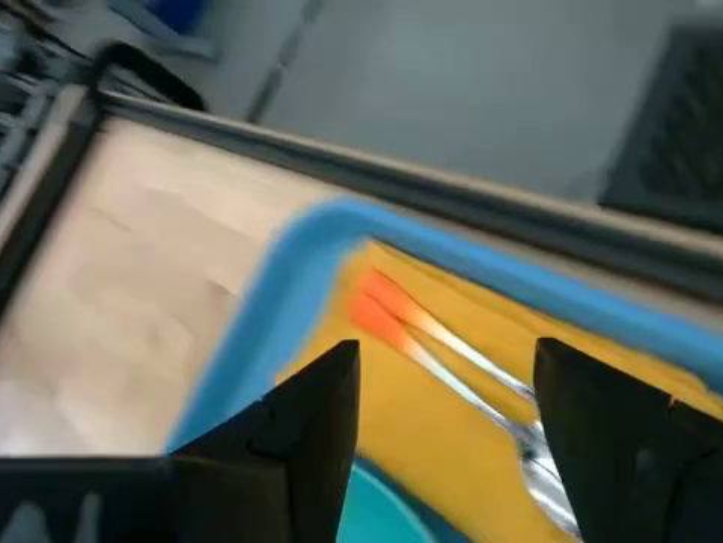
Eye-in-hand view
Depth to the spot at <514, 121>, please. 1.274 m
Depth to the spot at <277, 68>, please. 2.001 m
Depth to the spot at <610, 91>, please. 1.142 m
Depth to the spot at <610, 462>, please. 0.071 m
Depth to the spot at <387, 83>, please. 1.605 m
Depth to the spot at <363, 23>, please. 1.779 m
